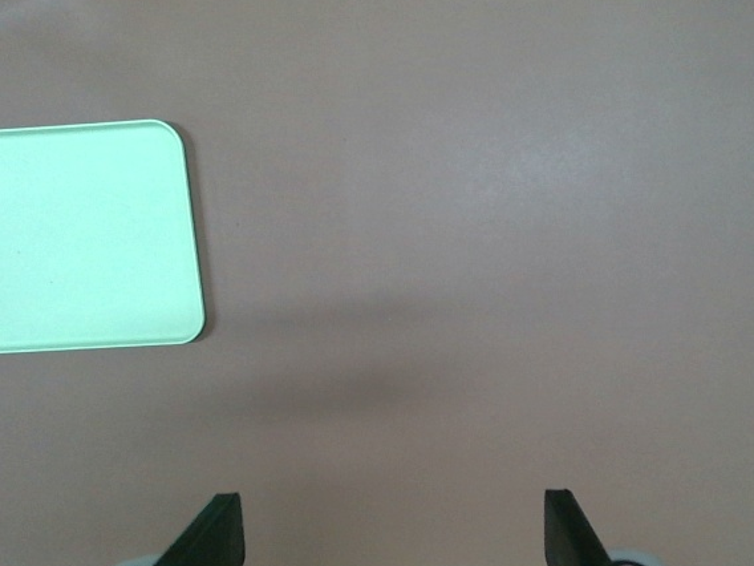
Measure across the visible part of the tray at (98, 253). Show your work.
Real size ≈ 26.8 cm
Edges: (91, 124), (103, 347)
Size in the image = √((103 − 91)² + (347 − 124)²) = 223 px
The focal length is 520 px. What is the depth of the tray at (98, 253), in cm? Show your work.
Depth = focal length × real size / size in the image = 520 × 26.8 / 223 = 62.5 cm
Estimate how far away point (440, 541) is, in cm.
66.7
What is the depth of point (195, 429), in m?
0.655
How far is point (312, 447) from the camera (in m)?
0.653
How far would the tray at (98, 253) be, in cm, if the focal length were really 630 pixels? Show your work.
Depth = focal length × real size / size in the image = 630 × 26.8 / 223 = 75.7 cm
